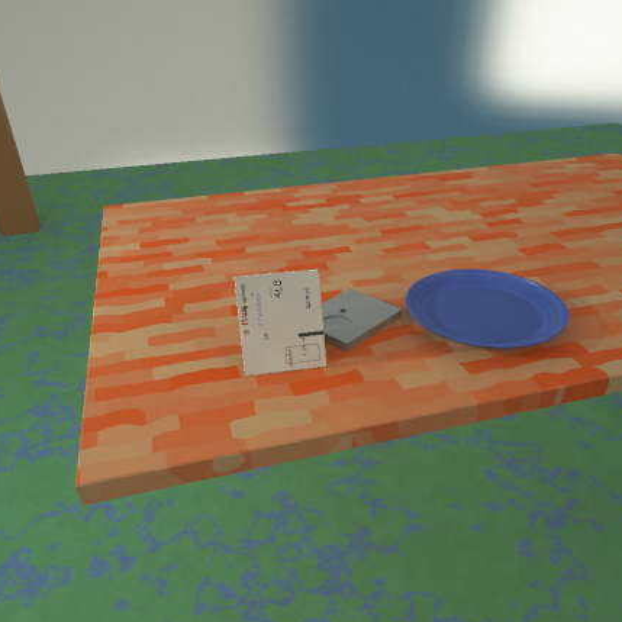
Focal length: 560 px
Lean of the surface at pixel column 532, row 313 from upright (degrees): 88
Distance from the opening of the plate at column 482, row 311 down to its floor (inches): 0.6
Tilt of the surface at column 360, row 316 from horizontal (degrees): 1
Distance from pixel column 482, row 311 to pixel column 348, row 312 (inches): 7.4
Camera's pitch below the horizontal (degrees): 30
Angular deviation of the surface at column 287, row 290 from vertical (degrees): 23
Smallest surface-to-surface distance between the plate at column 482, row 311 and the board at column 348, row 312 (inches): 0.3
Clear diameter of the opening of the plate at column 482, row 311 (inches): 8.3
